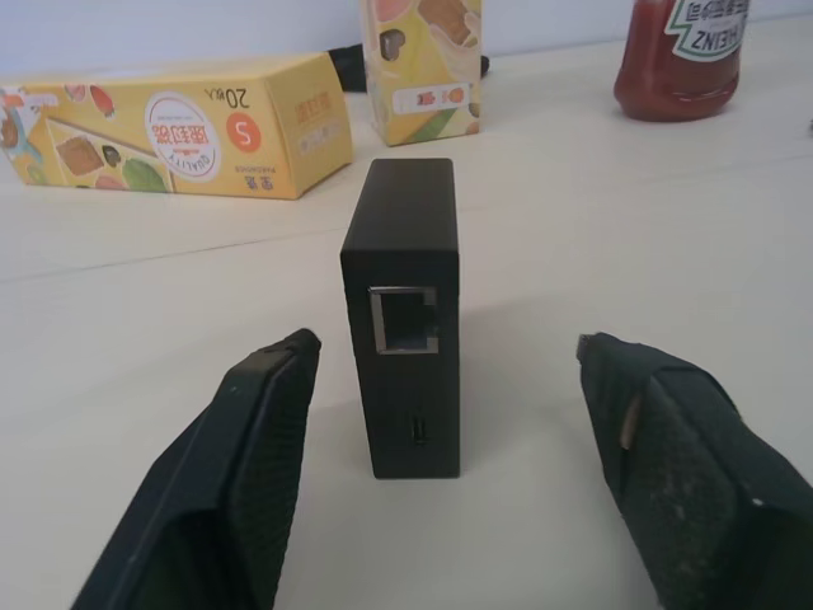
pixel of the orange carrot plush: no orange carrot plush in view
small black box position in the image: <400, 313>
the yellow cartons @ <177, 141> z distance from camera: 0.272 m
